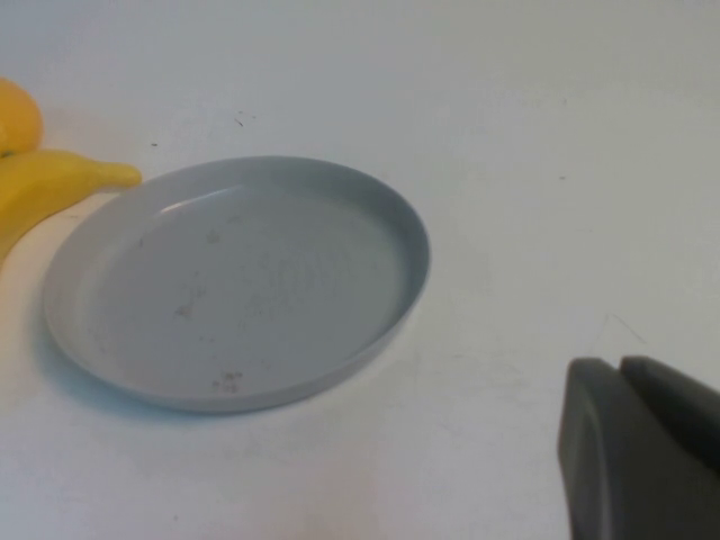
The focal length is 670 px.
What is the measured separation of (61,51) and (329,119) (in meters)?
0.248

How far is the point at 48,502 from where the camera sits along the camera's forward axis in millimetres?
249

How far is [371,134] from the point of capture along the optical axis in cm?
45.0

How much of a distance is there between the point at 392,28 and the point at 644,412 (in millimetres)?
547

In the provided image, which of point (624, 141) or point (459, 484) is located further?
point (624, 141)

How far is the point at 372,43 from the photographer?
563 millimetres

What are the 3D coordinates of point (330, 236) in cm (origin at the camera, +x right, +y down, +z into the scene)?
(-1.1, -2.2, 36.3)

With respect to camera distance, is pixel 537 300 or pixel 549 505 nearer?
pixel 549 505

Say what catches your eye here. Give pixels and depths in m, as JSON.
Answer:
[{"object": "grey plate", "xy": [235, 281], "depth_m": 0.337}]

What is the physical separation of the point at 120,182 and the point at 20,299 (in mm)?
101

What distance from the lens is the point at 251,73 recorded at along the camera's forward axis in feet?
1.708

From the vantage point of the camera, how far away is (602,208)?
1.261 ft

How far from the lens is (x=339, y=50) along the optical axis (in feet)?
1.816

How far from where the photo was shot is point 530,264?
1.141ft

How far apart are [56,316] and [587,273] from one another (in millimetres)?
255

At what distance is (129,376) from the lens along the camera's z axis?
11.50 inches

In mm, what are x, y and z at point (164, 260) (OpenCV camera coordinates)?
(-96, -9, 351)

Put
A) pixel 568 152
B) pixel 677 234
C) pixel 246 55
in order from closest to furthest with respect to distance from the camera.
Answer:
pixel 677 234, pixel 568 152, pixel 246 55
